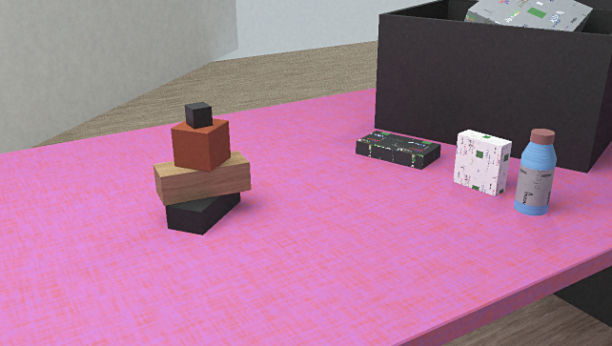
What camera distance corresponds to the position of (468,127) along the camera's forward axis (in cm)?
106.6

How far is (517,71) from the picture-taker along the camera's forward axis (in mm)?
983

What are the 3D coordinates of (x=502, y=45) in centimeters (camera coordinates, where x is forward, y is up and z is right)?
(98.4, 21.1, 32.5)

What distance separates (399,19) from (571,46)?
0.30 m

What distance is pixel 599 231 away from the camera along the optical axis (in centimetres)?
78.7

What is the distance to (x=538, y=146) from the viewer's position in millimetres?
801

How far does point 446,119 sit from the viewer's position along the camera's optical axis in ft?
3.56

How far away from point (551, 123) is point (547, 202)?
20.4cm

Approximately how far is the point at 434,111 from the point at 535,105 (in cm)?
18.2

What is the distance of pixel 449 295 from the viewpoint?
0.65 meters

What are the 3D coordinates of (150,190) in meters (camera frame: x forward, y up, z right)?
(0.919, -0.027, -0.240)

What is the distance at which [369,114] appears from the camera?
4.159 feet

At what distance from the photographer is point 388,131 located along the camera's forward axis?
116.8 cm

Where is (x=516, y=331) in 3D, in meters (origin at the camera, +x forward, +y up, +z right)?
(1.875, -0.503, 0.668)

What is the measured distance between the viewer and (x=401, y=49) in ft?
3.59

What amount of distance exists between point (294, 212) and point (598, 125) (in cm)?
50.9
